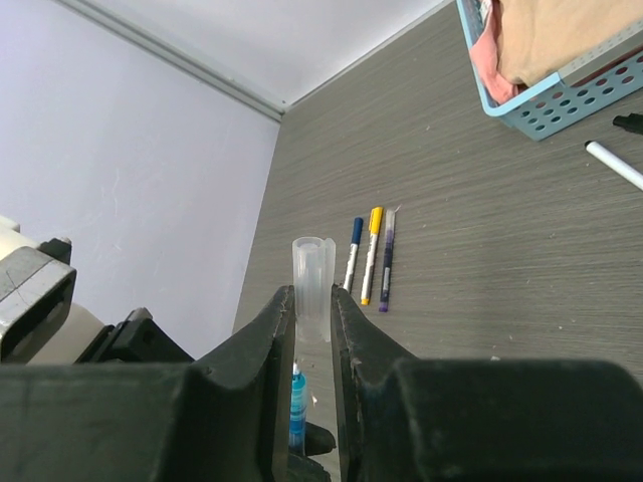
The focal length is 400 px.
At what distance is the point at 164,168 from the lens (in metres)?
0.838

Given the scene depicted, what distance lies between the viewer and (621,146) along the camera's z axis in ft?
1.112

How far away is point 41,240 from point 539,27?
0.799 meters

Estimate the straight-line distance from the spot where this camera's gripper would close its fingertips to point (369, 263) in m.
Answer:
0.398

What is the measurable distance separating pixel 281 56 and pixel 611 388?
2.918 feet

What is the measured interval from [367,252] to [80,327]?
41.9 cm

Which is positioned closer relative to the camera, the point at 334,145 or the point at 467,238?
the point at 467,238

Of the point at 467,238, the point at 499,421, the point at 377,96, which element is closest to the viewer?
the point at 499,421

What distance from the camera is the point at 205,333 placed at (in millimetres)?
854

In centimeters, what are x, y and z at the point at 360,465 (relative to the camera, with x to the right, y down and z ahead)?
(0.7, 3.6, 6.3)

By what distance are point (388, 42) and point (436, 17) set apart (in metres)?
0.106

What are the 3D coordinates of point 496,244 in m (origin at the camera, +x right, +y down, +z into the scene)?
(0.187, -0.001, 0.407)

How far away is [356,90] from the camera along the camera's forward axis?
2.381 ft

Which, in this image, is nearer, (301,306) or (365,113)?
(301,306)

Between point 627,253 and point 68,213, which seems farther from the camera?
point 68,213

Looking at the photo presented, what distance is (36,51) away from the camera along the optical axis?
724 mm

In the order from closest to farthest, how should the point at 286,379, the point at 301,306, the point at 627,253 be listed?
the point at 286,379 → the point at 301,306 → the point at 627,253

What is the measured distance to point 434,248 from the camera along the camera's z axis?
470 millimetres

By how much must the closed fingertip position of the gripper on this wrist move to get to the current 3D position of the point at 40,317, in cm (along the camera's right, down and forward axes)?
(-10.9, 1.1, 0.7)

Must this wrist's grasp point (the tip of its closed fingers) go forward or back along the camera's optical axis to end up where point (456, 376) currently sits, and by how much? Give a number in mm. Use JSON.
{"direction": "back", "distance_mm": 116}

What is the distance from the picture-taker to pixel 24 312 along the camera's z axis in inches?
5.68

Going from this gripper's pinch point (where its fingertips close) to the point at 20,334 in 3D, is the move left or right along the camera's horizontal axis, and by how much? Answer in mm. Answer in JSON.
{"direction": "left", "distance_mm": 111}

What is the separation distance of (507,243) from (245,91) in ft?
2.459

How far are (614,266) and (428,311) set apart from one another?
0.606 ft

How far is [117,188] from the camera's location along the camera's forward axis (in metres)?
0.782

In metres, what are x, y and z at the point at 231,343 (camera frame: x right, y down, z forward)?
(-0.019, 0.022, 0.090)

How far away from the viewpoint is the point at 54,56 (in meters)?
0.739
